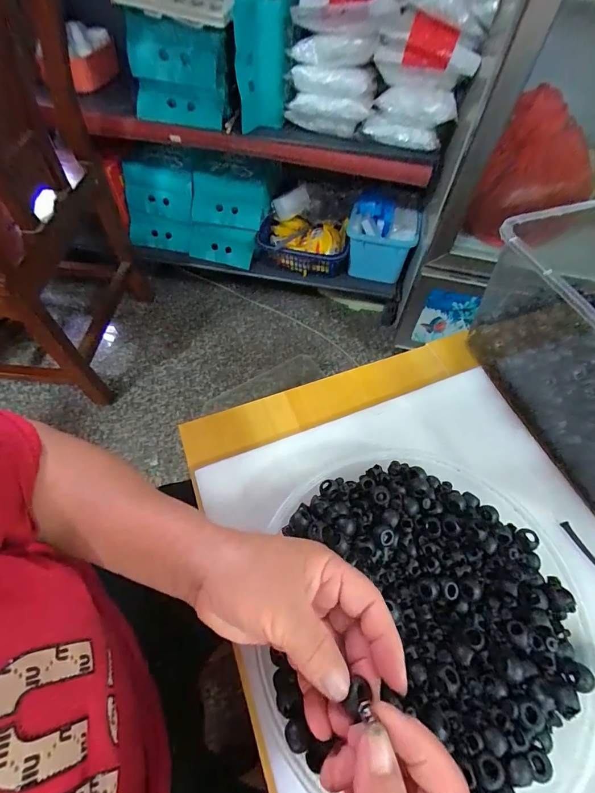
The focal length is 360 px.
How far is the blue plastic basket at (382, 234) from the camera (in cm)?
111.9
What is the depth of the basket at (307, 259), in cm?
110.4
